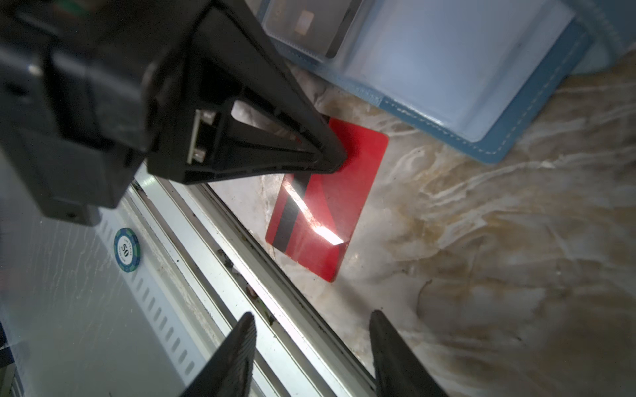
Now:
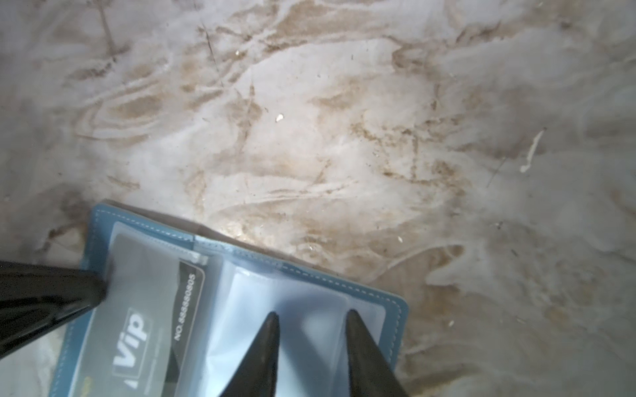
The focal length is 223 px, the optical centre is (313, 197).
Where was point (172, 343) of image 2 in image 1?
out of view
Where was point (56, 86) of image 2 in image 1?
out of view
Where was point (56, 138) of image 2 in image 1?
out of view
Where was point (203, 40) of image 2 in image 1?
out of view
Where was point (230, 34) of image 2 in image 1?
out of view
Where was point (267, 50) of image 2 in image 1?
out of view
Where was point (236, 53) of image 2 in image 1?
out of view
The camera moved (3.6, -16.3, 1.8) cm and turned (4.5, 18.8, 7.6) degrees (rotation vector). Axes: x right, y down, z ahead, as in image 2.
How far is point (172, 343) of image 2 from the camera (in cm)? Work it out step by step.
In image 1: out of view, so can't triangulate
Depth ≈ 10.5 cm
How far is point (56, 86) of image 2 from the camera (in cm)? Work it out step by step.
In image 1: out of view, so can't triangulate
Depth ≈ 11.7 cm
